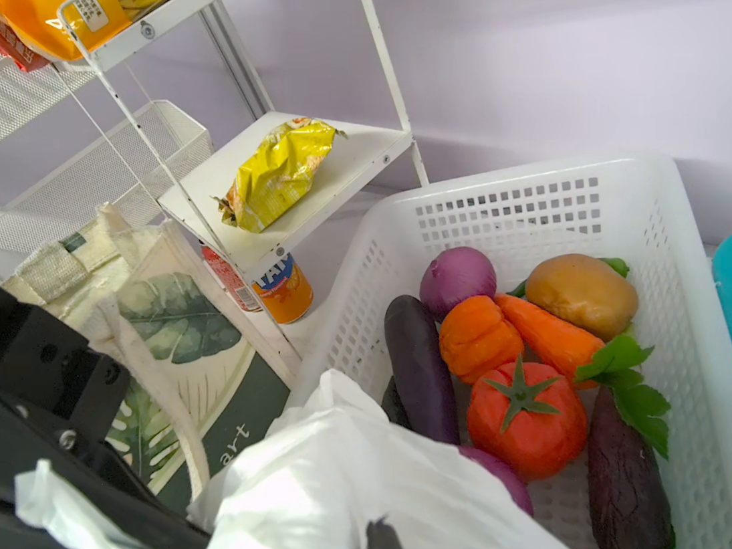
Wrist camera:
- Report the depth difference of the spot at pixel (x=409, y=221) with respect to the spot at pixel (x=470, y=376).
- I'd say 119 mm.
- Depth estimate for the spot at pixel (x=420, y=233), please.
- About 473 mm.
- Kindly provide the distance between the spot at pixel (x=453, y=241) and the spot at pixel (x=470, y=376).
- Just about 159 mm.
- Along the viewing direction, how far away is the spot at pixel (x=665, y=329)?
- Looks like 303 mm.
- Which is the more faraway one, the spot at pixel (x=453, y=241) or the spot at pixel (x=132, y=436)?
- The spot at pixel (x=453, y=241).
- Camera distance of the spot at pixel (x=60, y=527)?
- Close to 94 mm.
